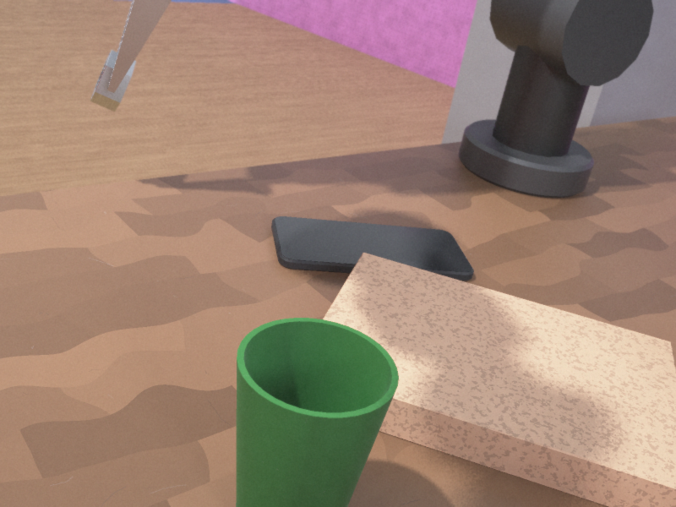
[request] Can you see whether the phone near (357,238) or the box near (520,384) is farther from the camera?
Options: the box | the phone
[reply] the phone
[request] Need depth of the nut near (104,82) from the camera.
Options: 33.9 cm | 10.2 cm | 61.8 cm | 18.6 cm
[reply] 61.8 cm
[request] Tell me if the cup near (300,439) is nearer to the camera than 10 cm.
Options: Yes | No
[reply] No
